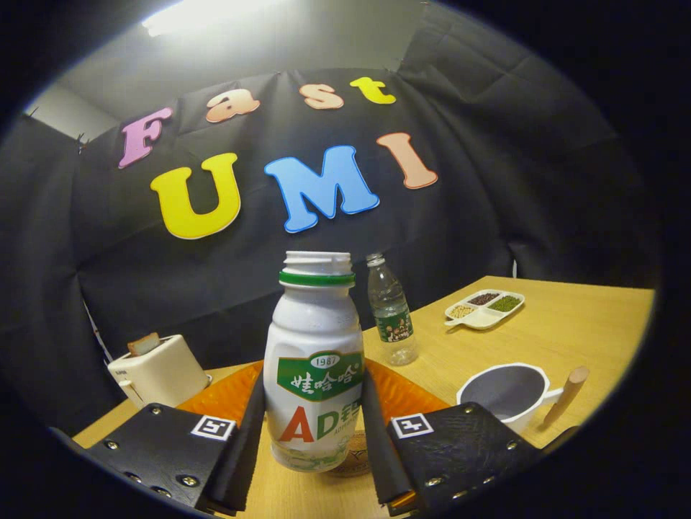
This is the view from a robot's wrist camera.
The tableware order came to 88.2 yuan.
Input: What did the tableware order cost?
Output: 88.2 yuan
Input: Let me know the depth of the point at pixel (404,396). I need it in centimetres. Answer in JSON.
Output: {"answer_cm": 9.1}
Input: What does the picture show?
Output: A gripper holds an open bottle above a wooden table with kitchen items, in front of a black cloth decorated with colorful letters.
Input: what depth is the cream toaster at pixel (159,369) at
I need it in centimetres. Answer in JSON.
Output: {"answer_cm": 26.3}
Input: Which is nearest the camera out of the white juice bottle at pixel (314,339) and the spot at (316,242)? Answer in JSON.
Output: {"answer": "white juice bottle at pixel (314,339)"}
Input: Looking at this photo, what's the depth of the spot at (517,290) (centimetres)? Answer in JSON.
Output: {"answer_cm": 47.9}
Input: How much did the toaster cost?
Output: The photo doesn't show what the toaster cost.
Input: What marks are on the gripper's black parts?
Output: They carry square black-and-white markers.
